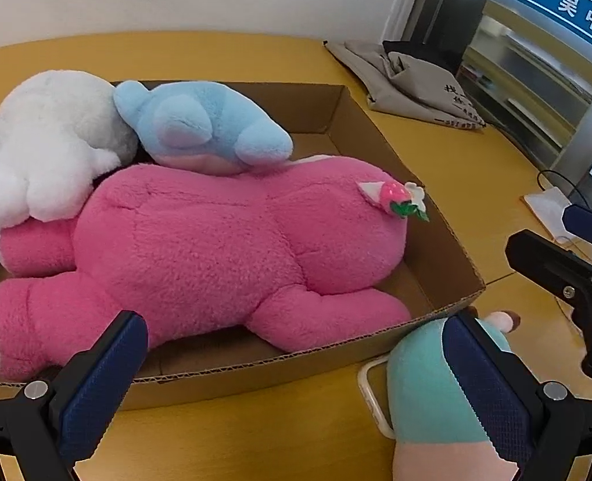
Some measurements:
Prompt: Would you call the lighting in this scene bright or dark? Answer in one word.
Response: Bright

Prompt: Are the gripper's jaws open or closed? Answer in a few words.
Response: They are wide open

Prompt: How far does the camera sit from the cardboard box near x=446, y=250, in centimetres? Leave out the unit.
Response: 33.4

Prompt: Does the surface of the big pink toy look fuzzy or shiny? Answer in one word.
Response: Fuzzy

